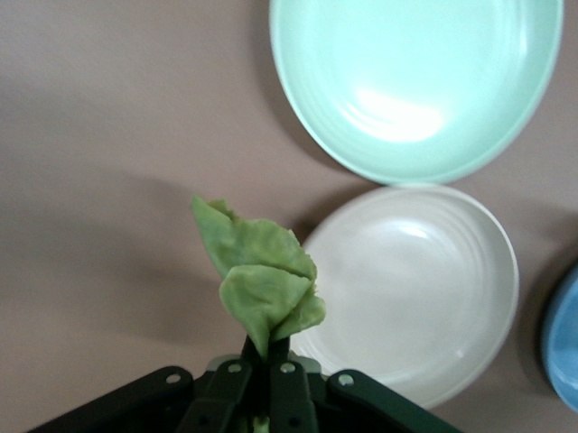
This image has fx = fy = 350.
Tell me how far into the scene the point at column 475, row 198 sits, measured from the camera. Close to 288 millimetres.
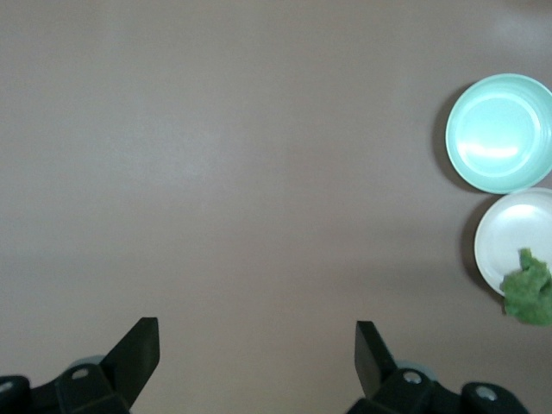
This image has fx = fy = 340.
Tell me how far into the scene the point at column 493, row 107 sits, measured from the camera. Close to 574 millimetres.
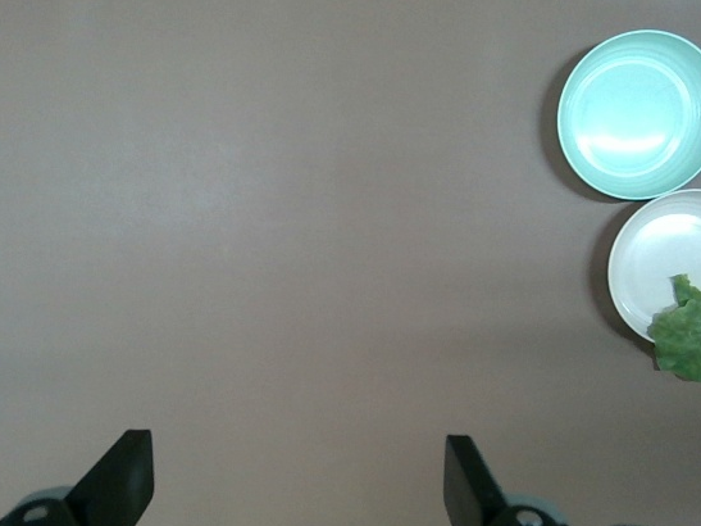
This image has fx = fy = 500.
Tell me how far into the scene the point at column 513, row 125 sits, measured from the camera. Close to 633 millimetres.
